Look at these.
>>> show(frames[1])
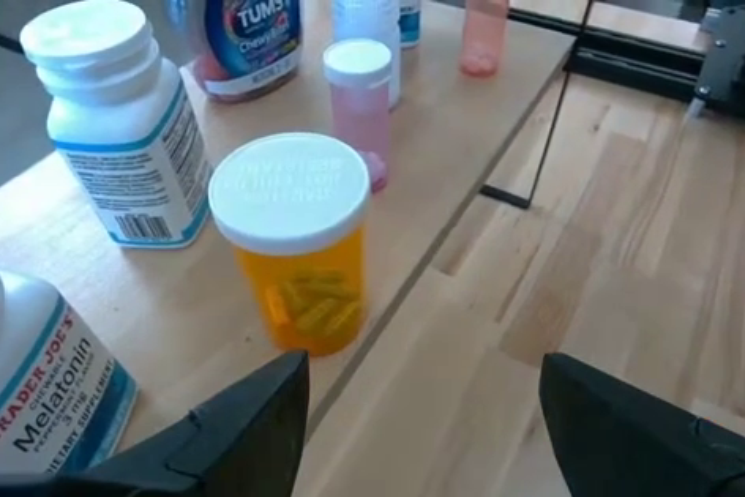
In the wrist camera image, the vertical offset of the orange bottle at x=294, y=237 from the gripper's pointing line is 2.3 centimetres up.
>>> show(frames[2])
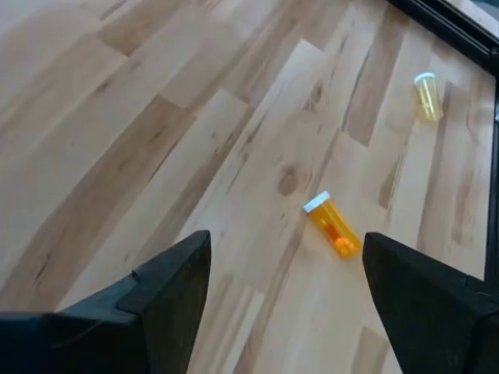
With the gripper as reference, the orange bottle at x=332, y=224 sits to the right.
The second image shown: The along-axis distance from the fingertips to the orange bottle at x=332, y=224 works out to 19.4 centimetres.
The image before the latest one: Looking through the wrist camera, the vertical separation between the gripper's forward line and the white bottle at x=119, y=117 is 5.1 centimetres up.
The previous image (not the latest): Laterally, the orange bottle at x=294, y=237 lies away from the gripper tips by 3.4 centimetres left.
